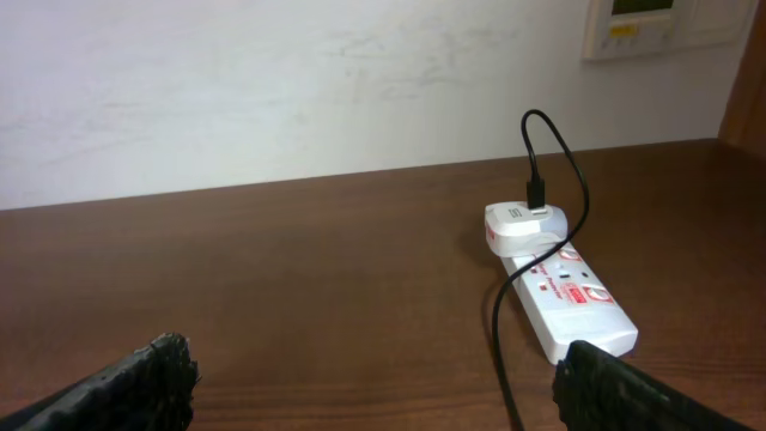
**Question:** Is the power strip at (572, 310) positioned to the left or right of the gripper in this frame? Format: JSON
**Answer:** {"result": "right"}

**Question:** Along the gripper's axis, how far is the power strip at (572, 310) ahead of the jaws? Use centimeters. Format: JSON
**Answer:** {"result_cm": 16.4}

